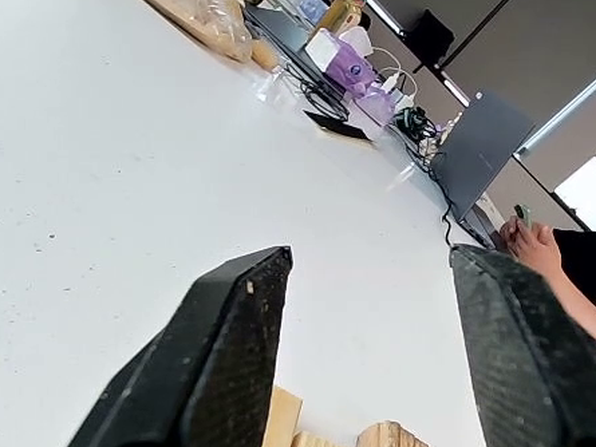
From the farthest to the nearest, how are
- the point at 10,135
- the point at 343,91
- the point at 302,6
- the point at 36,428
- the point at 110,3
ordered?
the point at 302,6, the point at 343,91, the point at 110,3, the point at 10,135, the point at 36,428

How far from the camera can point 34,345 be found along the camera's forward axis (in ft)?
0.520

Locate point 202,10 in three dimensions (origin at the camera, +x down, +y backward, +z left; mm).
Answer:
(-242, -489, 105)

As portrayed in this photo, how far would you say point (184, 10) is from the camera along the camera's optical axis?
47.2 cm

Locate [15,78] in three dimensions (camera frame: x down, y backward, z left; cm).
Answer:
(-8.1, -25.5, 15.5)

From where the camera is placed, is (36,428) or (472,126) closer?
(36,428)

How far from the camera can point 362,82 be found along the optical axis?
812 millimetres

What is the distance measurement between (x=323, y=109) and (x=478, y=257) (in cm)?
61.0

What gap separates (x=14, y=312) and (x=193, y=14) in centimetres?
41.1

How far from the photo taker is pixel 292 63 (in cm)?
73.2

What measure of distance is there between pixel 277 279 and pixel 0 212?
0.503ft

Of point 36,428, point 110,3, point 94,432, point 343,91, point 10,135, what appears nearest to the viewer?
point 94,432

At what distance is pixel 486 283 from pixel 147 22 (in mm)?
459

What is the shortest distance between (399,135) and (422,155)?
8.0 centimetres

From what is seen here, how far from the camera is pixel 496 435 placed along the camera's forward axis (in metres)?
0.067

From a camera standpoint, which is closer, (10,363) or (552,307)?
(552,307)

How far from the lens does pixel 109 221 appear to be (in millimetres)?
222

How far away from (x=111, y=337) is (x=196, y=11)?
417 millimetres

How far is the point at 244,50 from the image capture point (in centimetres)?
53.1

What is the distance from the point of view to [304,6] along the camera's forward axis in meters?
1.342

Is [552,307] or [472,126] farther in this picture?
[472,126]

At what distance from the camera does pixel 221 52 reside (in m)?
0.506

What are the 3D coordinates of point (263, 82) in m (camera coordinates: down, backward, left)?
(-0.186, -0.552, 0.044)
